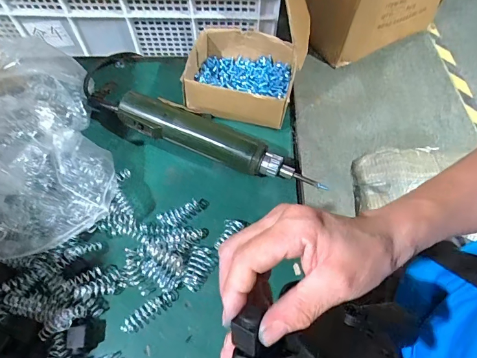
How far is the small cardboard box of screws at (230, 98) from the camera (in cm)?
46.4
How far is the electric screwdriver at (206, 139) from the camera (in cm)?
43.6
